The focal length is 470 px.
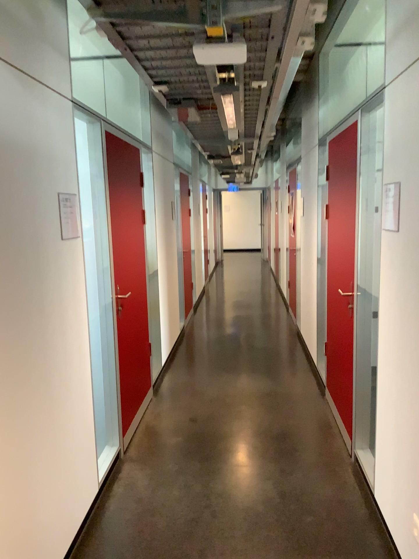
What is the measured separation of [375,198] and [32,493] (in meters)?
2.06

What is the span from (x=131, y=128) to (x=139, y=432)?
2343 millimetres

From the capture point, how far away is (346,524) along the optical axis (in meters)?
2.38

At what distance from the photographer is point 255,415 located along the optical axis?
11.9ft

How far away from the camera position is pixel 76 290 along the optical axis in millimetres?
2299

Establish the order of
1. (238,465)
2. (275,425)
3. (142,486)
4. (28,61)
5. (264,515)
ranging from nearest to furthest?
(28,61) < (264,515) < (142,486) < (238,465) < (275,425)

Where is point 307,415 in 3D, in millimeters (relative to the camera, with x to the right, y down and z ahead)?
(767, 1095, 3604)

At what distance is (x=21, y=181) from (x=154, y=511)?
1.85m

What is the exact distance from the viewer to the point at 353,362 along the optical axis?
9.63 ft

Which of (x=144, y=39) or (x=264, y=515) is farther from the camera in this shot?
(x=264, y=515)

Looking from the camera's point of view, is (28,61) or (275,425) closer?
(28,61)

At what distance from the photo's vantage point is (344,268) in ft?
10.2

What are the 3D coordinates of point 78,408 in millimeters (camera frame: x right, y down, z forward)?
(-643, 667, 2303)

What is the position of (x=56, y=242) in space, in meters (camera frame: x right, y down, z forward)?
(-0.67, -0.14, 2.06)

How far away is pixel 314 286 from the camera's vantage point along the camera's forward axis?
4.36 metres

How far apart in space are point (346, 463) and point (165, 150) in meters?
3.32

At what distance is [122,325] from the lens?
10.2 feet

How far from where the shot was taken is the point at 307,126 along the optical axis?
178 inches

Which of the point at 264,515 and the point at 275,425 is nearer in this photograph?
the point at 264,515

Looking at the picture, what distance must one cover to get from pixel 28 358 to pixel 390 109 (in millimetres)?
1836

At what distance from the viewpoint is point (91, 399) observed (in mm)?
2637

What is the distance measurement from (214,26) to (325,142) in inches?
94.0

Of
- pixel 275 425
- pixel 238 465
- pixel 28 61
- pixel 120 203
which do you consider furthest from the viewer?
pixel 275 425
